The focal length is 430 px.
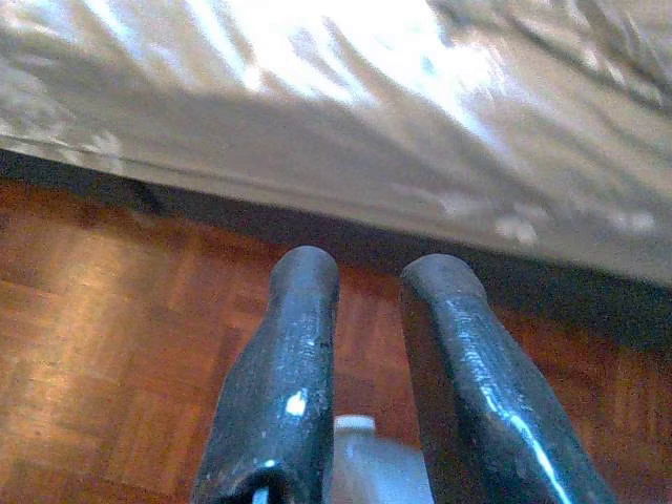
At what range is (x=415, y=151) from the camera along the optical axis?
0.331 m

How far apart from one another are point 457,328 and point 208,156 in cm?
36.3

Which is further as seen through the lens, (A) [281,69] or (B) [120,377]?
(B) [120,377]

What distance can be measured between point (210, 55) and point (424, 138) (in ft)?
0.553

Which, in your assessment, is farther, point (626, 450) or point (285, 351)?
point (626, 450)

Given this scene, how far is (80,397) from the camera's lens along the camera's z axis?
2.051 feet

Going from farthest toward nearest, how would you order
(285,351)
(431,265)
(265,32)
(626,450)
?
(626,450) → (265,32) → (431,265) → (285,351)

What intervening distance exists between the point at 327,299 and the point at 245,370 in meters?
0.022

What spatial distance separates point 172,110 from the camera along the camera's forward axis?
337 mm

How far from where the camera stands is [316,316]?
0.231ft

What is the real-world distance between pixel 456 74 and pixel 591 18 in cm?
10.1

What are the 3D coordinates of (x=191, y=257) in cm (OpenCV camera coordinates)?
(-23.7, 1.0, 68.3)

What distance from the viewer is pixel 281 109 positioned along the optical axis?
1.035 ft

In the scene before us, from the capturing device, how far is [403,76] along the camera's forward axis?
30.6cm

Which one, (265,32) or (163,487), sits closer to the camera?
(265,32)

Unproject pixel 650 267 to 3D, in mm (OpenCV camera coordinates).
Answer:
(319, 16, 426)

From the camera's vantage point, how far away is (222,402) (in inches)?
2.44

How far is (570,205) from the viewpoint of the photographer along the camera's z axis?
36.0cm

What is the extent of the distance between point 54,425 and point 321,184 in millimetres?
555

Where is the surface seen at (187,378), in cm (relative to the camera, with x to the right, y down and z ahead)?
(-22.9, 19.3, 64.1)

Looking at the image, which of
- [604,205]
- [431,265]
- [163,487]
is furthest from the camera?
[163,487]

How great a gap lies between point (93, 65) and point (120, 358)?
471 millimetres

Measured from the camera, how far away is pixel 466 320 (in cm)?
6.9
